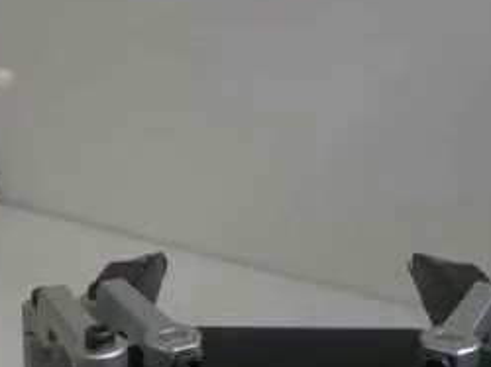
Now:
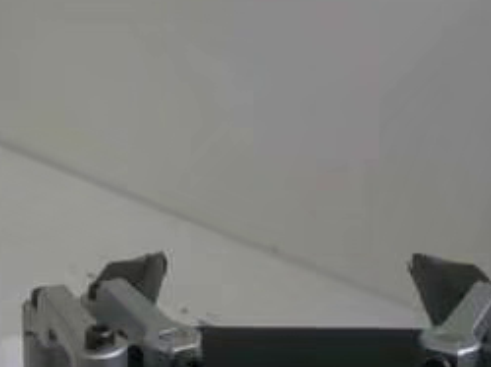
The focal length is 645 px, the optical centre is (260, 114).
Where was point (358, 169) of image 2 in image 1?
[398, 200]
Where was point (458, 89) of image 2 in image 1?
[480, 115]
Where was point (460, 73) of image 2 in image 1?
[480, 101]
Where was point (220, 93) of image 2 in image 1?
[261, 146]
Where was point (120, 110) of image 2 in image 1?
[171, 174]
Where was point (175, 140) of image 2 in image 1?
[225, 195]
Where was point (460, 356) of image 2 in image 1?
on the gripper
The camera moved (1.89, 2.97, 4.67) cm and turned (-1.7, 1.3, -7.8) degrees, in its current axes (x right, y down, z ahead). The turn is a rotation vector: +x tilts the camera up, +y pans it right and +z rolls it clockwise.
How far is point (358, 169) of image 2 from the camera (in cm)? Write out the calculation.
Match in image 1: (398, 200)
Lens distortion: small
Without the rotation = (398, 200) rotated by (1.7, -1.3, 7.8) degrees = (371, 197)
Shift in y = 197 - 169 = 28 px
Pixels from centre = 197 - 114 = 83 px
Depth = (focal length · move down - pixels from centre · move ahead) / shift = (645 · 2.97 - 83 · 4.67) / 28 = (1915.65 - 387.61) / 28 = 1528.04 / 28 = 54.6 cm
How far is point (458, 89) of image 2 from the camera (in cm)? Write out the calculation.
Match in image 1: (480, 115)
Lens distortion: small
Without the rotation = (480, 115) rotated by (1.7, -1.3, 7.8) degrees = (463, 125)
Shift in y = 125 - 89 = 36 px
Pixels from centre = 125 - 114 = 11 px
Depth = (focal length · move down - pixels from centre · move ahead) / shift = (645 · 2.97 - 11 · 4.67) / 36 = (1915.65 - 51.37) / 36 = 1864.28 / 36 = 51.8 cm
